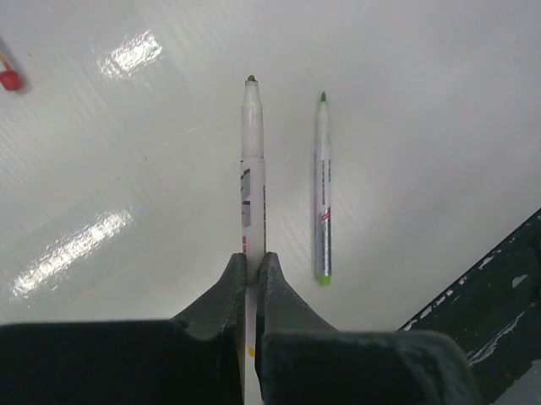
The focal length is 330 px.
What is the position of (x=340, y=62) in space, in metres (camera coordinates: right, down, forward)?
(0.046, -0.101, 0.231)

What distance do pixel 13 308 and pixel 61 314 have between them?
2.5cm

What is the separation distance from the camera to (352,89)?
9.25 inches

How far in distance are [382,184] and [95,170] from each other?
0.195m

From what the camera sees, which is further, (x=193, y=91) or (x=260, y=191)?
(x=193, y=91)

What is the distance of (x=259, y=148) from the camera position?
0.434ft

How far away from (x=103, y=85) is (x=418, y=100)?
21.9cm

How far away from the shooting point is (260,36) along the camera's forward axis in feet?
0.707

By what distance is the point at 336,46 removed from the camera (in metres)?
0.229

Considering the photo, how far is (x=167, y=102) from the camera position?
0.204 metres

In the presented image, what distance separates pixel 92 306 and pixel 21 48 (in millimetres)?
155

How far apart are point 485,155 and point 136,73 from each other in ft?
0.889

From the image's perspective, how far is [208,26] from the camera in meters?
0.207

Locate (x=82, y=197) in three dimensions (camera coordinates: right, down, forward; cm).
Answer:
(-11.6, -0.5, 19.6)

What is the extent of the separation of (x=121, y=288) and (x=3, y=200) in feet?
0.271

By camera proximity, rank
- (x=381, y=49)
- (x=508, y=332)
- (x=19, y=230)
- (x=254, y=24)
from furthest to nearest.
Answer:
(x=508, y=332), (x=381, y=49), (x=254, y=24), (x=19, y=230)

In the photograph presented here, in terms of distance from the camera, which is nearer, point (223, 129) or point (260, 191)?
point (260, 191)

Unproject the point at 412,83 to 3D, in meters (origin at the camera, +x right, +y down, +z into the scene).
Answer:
(0.104, -0.093, 0.247)

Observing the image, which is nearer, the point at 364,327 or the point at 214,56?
the point at 214,56

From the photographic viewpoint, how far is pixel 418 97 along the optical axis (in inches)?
9.81

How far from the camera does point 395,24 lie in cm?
23.9

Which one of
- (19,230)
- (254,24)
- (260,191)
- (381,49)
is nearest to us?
(260,191)

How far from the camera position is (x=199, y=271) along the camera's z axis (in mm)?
217
